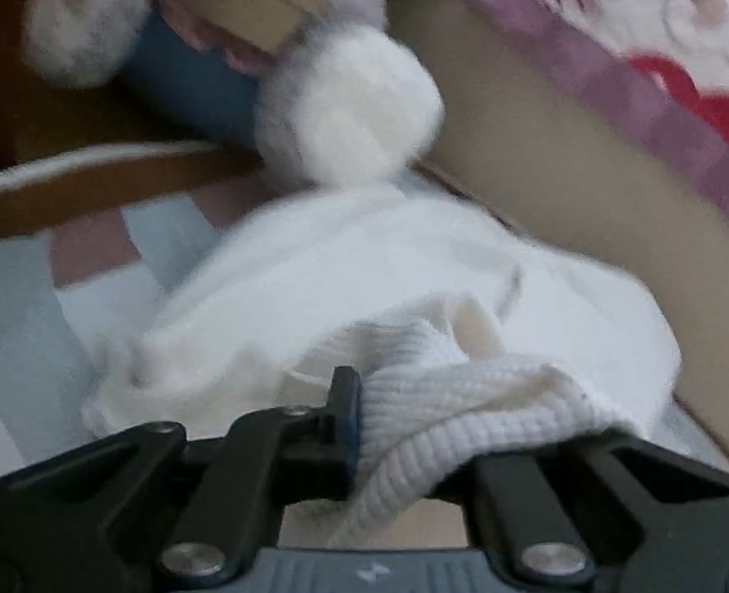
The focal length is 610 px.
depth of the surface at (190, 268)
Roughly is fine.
386 mm.
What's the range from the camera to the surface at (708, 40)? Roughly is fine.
392 mm.
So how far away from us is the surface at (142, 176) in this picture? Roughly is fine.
395 mm.
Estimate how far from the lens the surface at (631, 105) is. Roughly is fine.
445 mm.
